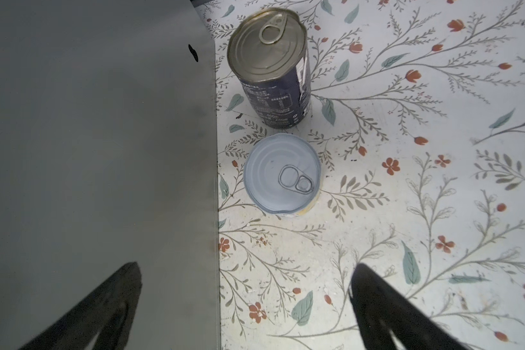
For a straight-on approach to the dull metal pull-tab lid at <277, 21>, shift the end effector 0.032 m right and 0.099 m up.
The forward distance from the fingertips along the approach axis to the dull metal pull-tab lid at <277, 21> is 0.167 m.
